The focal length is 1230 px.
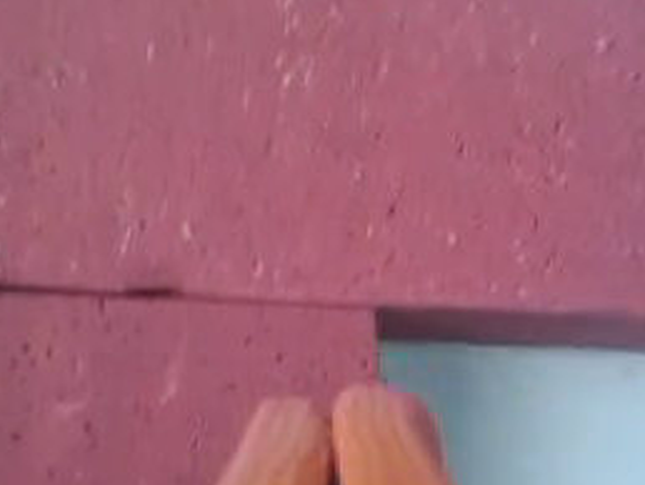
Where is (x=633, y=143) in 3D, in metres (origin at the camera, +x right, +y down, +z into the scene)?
(0.093, -0.029, 0.365)

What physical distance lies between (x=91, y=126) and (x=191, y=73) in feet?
0.104

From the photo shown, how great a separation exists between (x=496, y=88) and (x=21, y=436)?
0.164 m

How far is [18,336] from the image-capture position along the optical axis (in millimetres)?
320

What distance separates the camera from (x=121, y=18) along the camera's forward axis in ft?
1.135

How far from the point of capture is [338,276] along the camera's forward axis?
0.339 meters

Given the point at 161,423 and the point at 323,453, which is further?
the point at 161,423

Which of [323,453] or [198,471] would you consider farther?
[198,471]

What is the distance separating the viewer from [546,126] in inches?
14.21

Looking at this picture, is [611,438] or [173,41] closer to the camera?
[173,41]

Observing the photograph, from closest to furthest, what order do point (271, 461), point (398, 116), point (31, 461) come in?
1. point (271, 461)
2. point (31, 461)
3. point (398, 116)

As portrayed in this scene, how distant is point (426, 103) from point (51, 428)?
0.137m

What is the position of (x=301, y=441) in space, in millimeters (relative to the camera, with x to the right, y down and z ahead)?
(-2, 17, 104)

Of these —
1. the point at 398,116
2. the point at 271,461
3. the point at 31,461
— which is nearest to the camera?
the point at 271,461

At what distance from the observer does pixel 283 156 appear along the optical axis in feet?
1.131

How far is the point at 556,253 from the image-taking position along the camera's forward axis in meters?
0.352

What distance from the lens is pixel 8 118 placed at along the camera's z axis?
0.334m

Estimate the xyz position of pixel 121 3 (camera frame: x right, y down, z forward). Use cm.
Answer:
(-5.7, -6.8, 34.7)

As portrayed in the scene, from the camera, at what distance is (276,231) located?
339 mm

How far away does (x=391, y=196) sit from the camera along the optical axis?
0.347 m

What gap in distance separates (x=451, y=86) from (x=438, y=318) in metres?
0.068

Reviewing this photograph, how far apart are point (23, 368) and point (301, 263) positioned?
0.077 m
